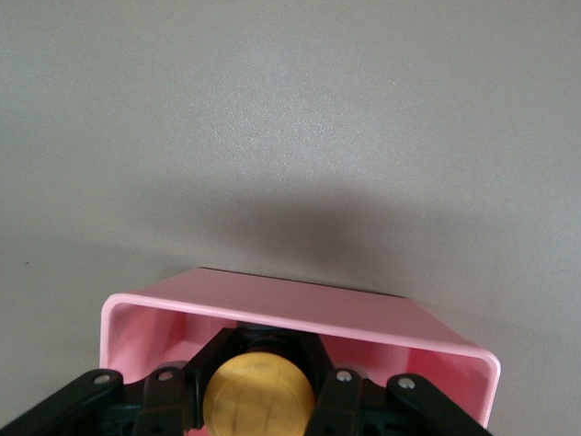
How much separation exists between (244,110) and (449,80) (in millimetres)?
108

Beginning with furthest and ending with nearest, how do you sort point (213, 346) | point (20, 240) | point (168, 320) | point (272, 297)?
1. point (20, 240)
2. point (168, 320)
3. point (272, 297)
4. point (213, 346)

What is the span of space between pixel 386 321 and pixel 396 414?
0.173 feet

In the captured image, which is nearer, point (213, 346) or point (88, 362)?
point (213, 346)

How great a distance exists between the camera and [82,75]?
19.2 cm

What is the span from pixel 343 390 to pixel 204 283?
0.281ft

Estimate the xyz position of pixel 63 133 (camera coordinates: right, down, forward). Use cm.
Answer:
(-12.5, -4.6, 19.6)

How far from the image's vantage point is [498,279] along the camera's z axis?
0.192 m

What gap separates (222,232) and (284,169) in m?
0.049

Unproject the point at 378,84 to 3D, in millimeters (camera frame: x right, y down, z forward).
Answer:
(45, -69, 183)

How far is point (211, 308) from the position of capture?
135mm

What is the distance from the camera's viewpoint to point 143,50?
18.8 cm

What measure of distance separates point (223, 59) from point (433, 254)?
0.153 m

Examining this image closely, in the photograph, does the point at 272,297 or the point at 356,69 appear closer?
the point at 272,297

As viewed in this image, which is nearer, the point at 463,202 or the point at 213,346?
the point at 213,346

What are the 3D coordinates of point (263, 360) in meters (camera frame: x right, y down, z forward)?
(-0.010, 0.050, 0.125)

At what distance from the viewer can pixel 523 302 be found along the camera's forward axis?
0.631 ft

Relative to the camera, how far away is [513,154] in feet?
0.603

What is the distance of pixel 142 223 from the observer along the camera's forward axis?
20.0 cm

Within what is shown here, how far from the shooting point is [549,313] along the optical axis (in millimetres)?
192

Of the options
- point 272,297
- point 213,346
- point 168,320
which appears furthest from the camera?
point 168,320

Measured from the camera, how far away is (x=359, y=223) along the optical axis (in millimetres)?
193

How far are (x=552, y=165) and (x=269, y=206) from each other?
0.494 ft
